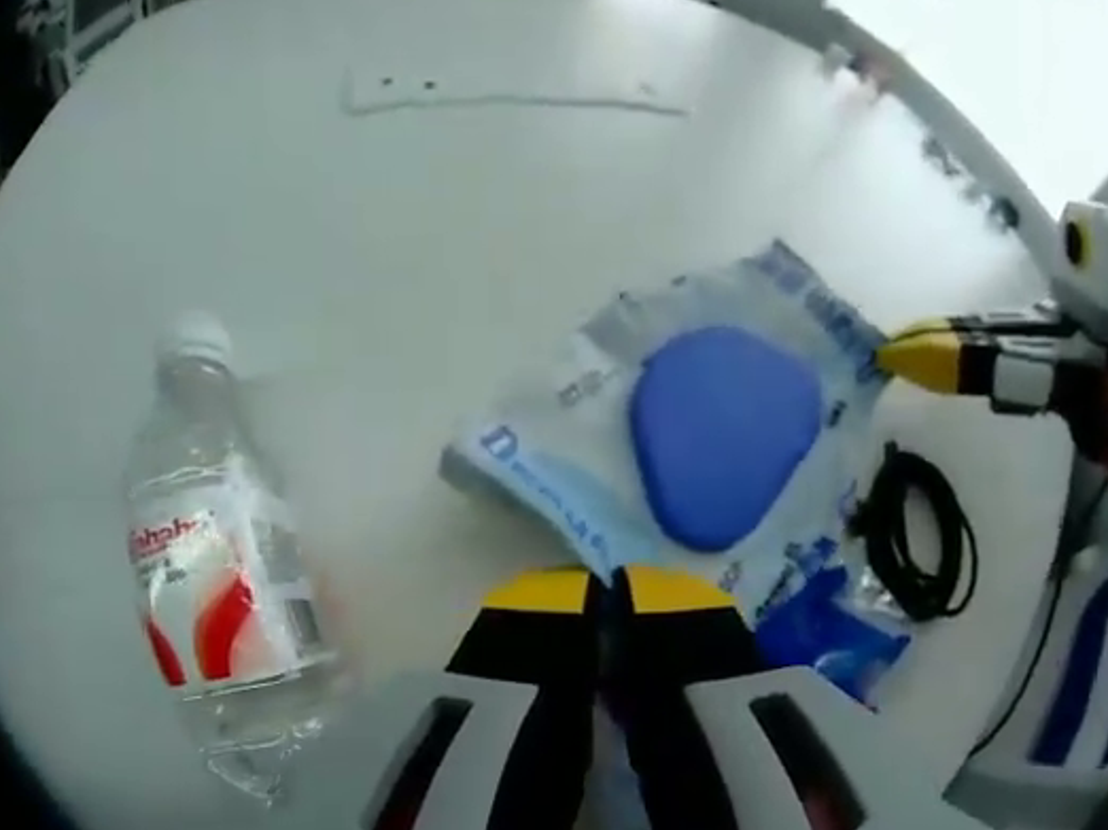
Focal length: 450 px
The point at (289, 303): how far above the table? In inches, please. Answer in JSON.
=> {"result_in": 0.0}
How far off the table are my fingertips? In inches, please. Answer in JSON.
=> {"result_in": 1.3}
